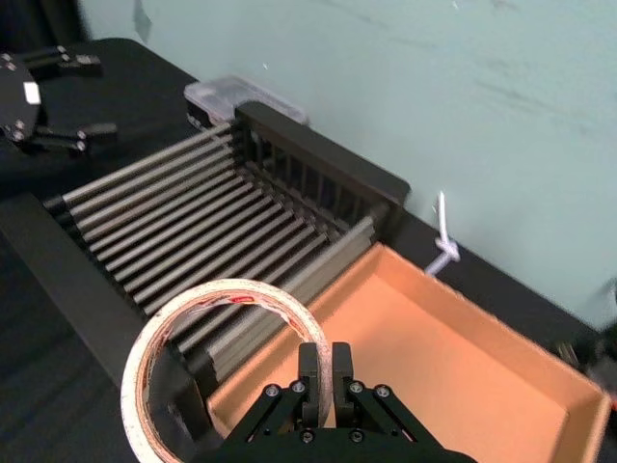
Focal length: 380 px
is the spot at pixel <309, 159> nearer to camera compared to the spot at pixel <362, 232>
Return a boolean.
false

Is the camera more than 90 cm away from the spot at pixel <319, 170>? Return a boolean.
false

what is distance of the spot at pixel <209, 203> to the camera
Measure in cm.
roughly 41.9 cm

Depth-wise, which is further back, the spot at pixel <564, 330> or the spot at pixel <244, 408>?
the spot at pixel <564, 330>

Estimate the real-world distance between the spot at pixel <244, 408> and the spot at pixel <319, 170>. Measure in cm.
roughly 21.6 cm

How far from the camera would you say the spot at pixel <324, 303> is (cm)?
roughly 30.2 cm

